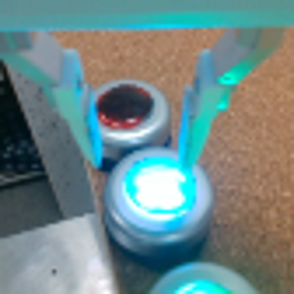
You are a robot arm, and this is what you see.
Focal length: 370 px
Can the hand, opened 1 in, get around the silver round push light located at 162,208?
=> no
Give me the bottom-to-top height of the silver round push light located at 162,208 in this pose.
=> I'd say 1.8 in.
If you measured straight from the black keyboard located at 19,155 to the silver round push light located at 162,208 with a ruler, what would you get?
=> I'd say 74.4 in.
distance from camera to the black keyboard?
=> It's about 77.4 in away.
